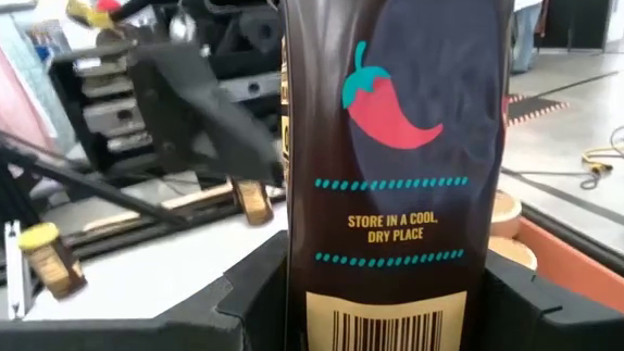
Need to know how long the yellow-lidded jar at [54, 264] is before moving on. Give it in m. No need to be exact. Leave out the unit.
0.11

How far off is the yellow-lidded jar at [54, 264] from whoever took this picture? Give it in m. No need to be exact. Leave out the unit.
0.52

